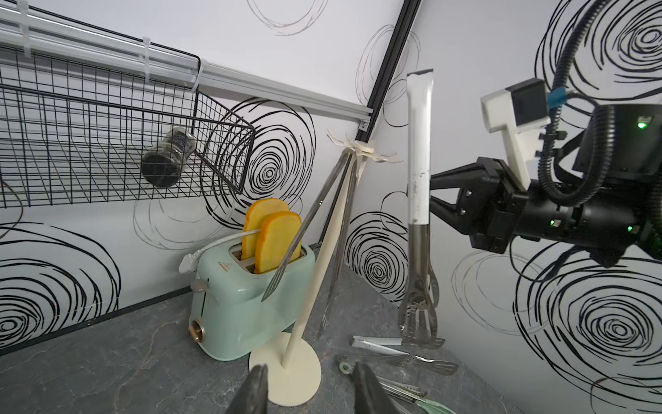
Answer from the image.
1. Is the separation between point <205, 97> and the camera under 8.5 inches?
No
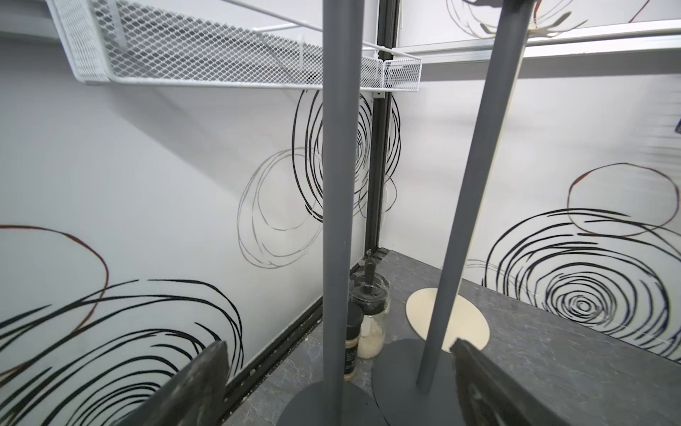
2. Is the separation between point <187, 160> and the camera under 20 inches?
Yes
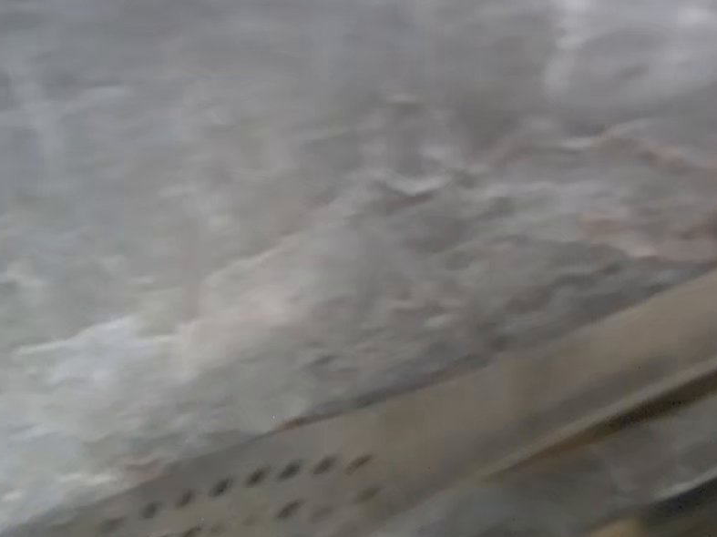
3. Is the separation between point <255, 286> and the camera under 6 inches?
Yes
